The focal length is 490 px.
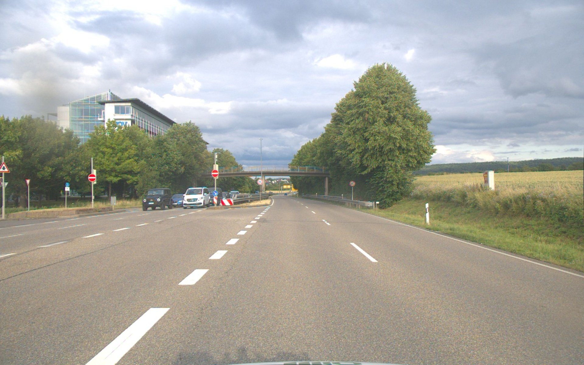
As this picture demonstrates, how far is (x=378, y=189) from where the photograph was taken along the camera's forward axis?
156 feet

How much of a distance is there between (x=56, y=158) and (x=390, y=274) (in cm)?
5417

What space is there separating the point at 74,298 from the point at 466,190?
87.3ft

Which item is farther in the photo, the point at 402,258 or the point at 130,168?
the point at 130,168

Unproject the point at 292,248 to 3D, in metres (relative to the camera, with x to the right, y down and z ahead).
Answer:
(-0.12, 1.77, 13.22)

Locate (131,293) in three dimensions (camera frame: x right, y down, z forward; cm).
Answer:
(-250, 164, 741)

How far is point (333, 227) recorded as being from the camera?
67.8 feet

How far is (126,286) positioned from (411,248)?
799 centimetres

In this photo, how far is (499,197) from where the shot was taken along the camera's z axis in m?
25.1

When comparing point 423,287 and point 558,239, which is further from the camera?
point 558,239

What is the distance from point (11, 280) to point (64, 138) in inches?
2068

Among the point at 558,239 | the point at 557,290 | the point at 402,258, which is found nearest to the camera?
the point at 557,290

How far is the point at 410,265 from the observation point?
34.0ft

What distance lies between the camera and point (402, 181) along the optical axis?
4576 centimetres

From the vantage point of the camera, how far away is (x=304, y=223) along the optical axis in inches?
932

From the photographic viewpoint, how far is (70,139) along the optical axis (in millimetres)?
59115

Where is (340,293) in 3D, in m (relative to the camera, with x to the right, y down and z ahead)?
(0.66, 1.64, 7.39)

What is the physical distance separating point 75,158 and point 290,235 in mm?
46363

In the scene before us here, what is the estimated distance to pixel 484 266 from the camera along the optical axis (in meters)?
10.3

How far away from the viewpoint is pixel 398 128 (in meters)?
44.0

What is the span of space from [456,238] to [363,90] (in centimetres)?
3184

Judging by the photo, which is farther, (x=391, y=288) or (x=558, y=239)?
(x=558, y=239)

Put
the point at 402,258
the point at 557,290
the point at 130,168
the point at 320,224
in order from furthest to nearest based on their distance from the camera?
the point at 130,168 → the point at 320,224 → the point at 402,258 → the point at 557,290
